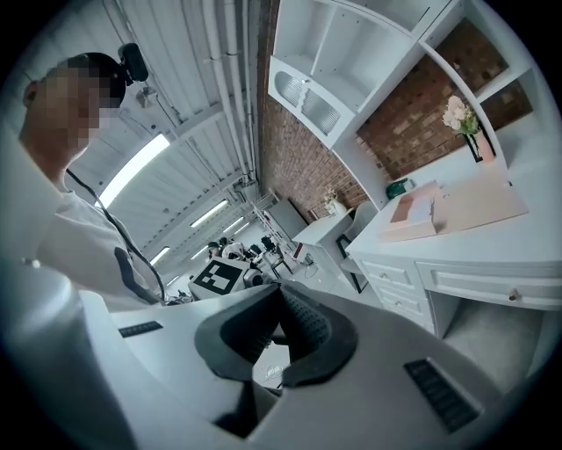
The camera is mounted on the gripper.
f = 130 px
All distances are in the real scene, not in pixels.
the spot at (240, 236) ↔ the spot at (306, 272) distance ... 2.7 meters
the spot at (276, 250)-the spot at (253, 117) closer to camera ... the spot at (253, 117)
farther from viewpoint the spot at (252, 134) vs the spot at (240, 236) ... the spot at (240, 236)
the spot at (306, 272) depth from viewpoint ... 2.6 meters
